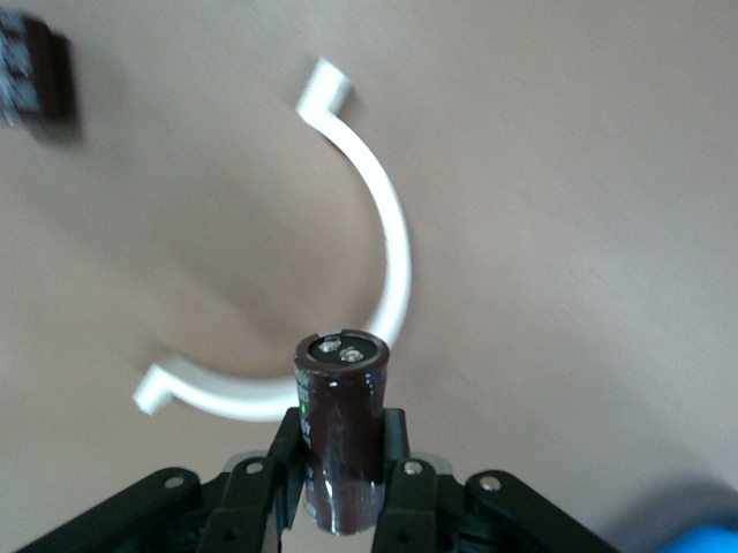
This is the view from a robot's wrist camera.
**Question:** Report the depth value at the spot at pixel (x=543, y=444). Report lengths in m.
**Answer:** Approximately 0.250 m.

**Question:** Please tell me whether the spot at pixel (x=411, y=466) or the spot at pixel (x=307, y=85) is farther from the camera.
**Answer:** The spot at pixel (x=307, y=85).

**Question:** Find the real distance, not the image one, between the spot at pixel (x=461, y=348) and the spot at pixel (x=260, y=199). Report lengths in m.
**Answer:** Approximately 0.131 m.

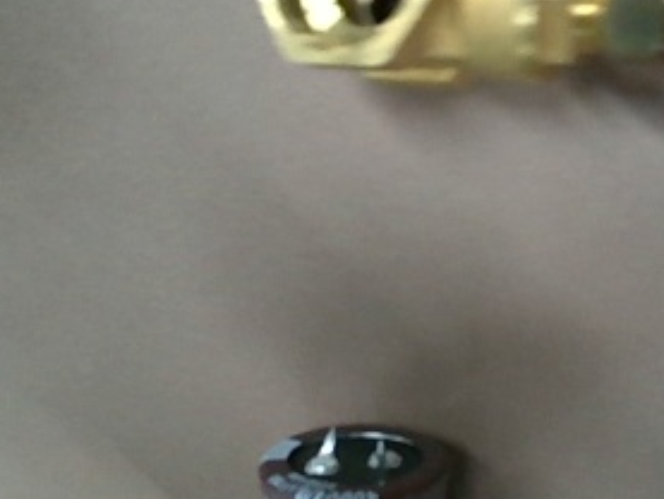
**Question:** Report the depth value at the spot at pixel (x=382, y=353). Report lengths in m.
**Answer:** Approximately 0.163 m.

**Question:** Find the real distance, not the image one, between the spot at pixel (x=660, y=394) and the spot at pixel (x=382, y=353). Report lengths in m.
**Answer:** Approximately 0.048 m.

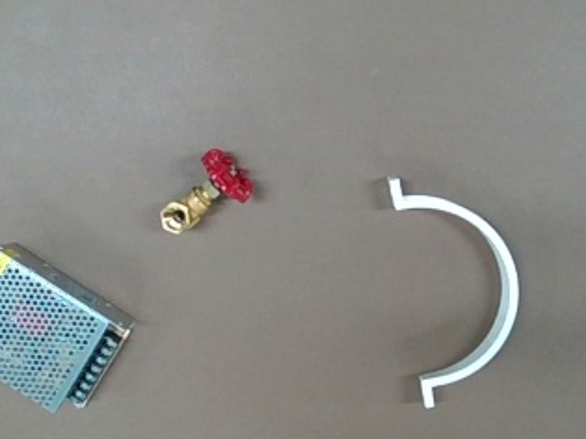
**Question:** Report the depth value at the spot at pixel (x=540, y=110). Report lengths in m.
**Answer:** Approximately 0.605 m.

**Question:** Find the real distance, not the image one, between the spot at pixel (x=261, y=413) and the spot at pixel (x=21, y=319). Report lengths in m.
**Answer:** Approximately 0.225 m.

